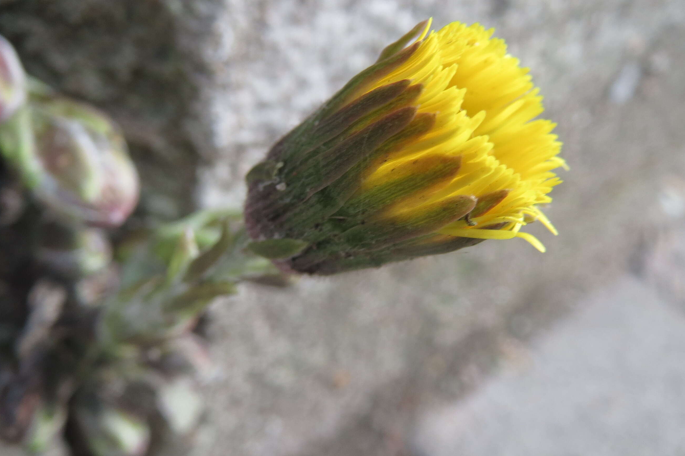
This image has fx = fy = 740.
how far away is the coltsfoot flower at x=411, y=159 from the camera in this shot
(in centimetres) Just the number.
3.8

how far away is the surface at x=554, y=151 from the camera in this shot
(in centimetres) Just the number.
4.0

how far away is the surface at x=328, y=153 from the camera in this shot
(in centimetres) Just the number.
4.0

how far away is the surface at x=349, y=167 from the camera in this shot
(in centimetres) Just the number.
3.9

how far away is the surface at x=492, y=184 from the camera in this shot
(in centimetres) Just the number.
3.8

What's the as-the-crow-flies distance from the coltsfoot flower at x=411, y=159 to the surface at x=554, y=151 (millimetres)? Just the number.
8

